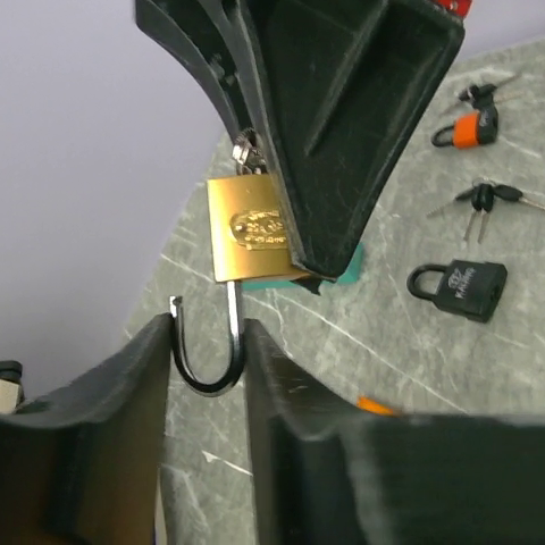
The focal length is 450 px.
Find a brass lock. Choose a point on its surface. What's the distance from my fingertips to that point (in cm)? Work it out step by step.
Where the fingertips would meet: pixel (210, 328), depth: about 14.9 cm
Brass lock: pixel (250, 249), depth: about 12.9 cm
Ahead = object depth - fingertip depth = 12.9 - 14.9 = -2.0 cm
Right of the fingertips: about 1.2 cm
Down from the fingertips: about -2.5 cm
Total distance = sqrt(ahead^2 + right^2 + down^2) = sqrt((-2.0)^2 + 1.2^2 + (-2.5)^2) = 3.4 cm
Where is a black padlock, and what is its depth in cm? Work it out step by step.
Position in the image: (470, 288)
Opposite edges: (414, 269), (499, 296)
Apparent span = sqrt((499 - 414)^2 + (296 - 269)^2) = 89 px
Real span: about 8.8 cm
Distance from the camera = focal length * real span / apparent span = 450 * 8.8 / 89 = 44.5 cm
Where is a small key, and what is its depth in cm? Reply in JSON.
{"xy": [508, 193], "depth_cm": 45.3}
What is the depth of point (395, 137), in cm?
12.9
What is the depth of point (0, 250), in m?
0.630
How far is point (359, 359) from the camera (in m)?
0.474
